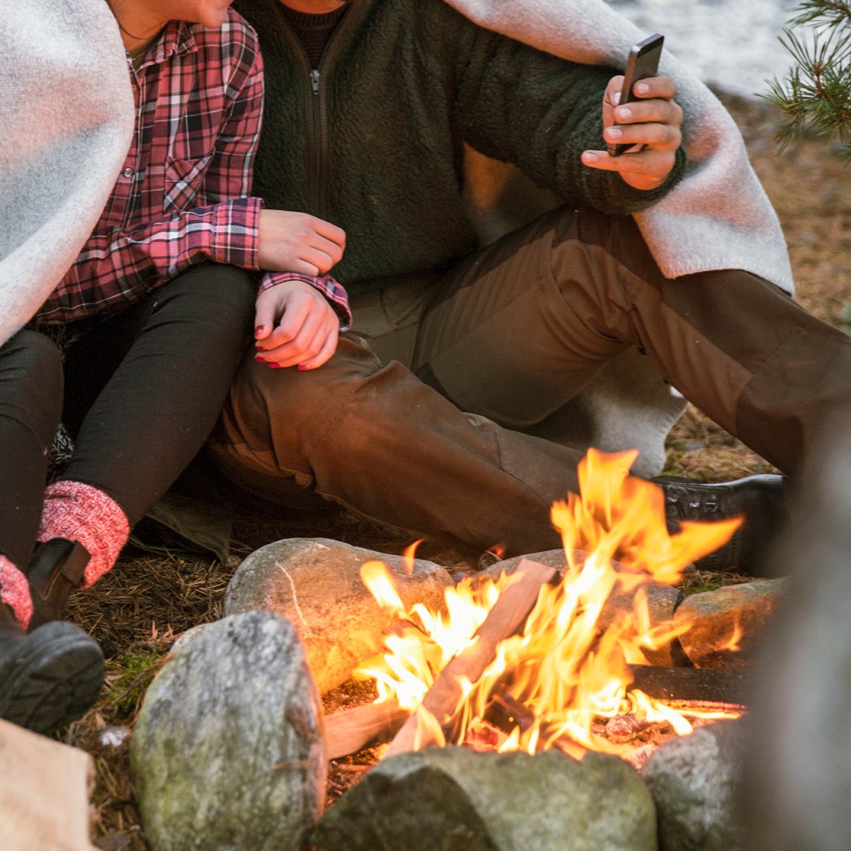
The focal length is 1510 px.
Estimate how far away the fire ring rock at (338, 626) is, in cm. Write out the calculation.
Edge pixels: (256, 551), (380, 652)
Physical size ≈ 26.6 cm
Apparent size = √((380 - 256)² + (652 - 551)²) = 160 px
Depth = focal length · physical size / apparent size = 1510 · 26.6 / 160 = 251.0 cm
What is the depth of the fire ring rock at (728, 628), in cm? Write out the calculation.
Edge pixels: (690, 663), (784, 580)
Physical size ≈ 21.1 cm
Apparent size = √((784 - 690)² + (663 - 580)²) = 125 px
Depth = focal length · physical size / apparent size = 1510 · 21.1 / 125 = 254.9 cm
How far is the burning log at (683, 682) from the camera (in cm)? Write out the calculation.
Edge pixels: (633, 683), (751, 686)
Physical size ≈ 18.8 cm
Apparent size = √((751 - 633)² + (686 - 683)²) = 118 px
Depth = focal length · physical size / apparent size = 1510 · 18.8 / 118 = 240.6 cm
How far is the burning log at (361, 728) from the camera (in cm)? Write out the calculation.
Edge pixels: (324, 739), (410, 712)
Physical size ≈ 13.4 cm
Apparent size = √((410 - 324)² + (739 - 712)²) = 90 px
Depth = focal length · physical size / apparent size = 1510 · 13.4 / 90 = 224.8 cm
